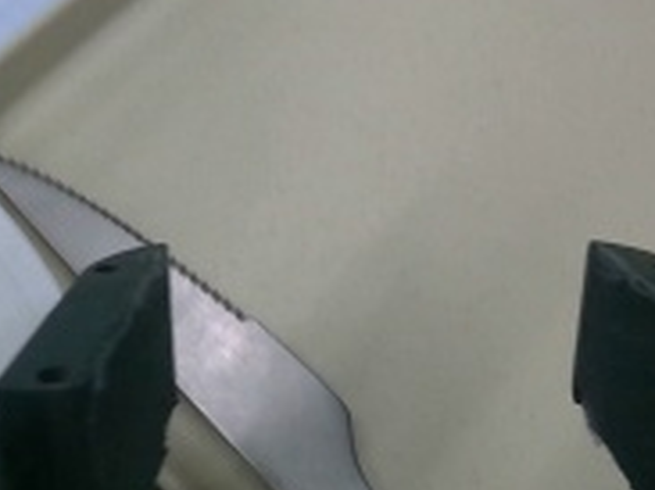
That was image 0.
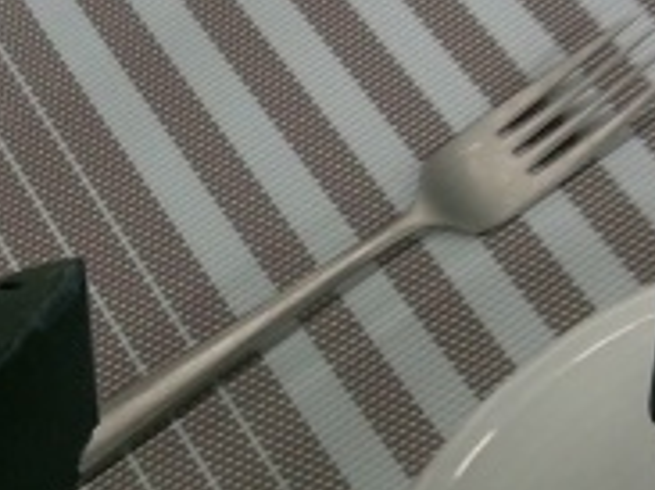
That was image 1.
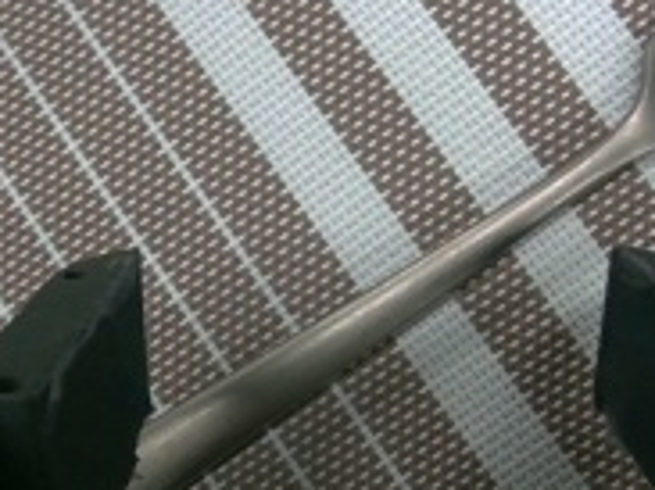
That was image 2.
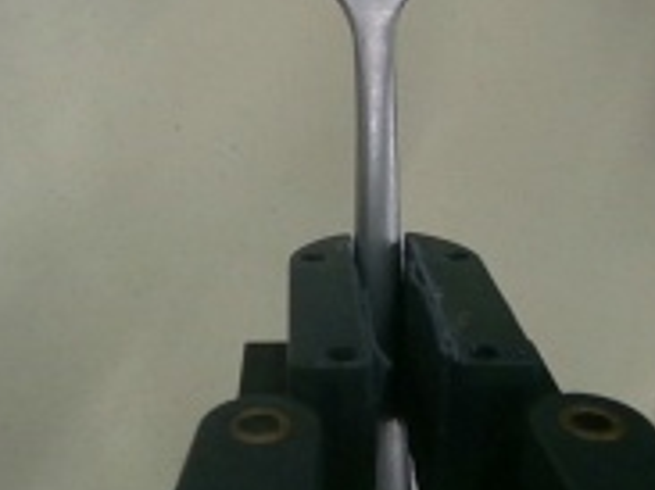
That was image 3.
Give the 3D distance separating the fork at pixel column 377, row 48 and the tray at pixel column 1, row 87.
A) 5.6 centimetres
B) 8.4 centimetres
B
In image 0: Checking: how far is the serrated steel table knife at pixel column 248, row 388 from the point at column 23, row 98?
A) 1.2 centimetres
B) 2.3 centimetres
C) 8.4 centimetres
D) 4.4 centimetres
C
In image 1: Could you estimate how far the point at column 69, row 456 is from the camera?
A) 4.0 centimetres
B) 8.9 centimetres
B
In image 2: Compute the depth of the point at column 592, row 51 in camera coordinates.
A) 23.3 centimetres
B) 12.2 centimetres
B
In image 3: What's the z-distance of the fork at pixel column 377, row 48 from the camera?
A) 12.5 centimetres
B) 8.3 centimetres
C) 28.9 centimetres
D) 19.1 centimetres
A
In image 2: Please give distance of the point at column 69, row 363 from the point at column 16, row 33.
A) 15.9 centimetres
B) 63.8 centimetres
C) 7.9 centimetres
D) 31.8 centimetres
C
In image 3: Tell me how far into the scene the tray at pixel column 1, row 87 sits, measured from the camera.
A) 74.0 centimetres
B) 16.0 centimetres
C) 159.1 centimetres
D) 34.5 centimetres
B
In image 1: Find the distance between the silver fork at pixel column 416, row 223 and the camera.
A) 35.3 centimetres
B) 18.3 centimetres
B
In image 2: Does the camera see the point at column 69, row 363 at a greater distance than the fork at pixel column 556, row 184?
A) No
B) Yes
A
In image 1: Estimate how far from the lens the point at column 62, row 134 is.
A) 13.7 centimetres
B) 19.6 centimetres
B
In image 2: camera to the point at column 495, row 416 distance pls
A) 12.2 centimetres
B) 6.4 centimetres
A
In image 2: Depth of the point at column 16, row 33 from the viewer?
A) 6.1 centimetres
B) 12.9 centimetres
B
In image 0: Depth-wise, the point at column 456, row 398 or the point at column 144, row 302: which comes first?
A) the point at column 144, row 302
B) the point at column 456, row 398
A
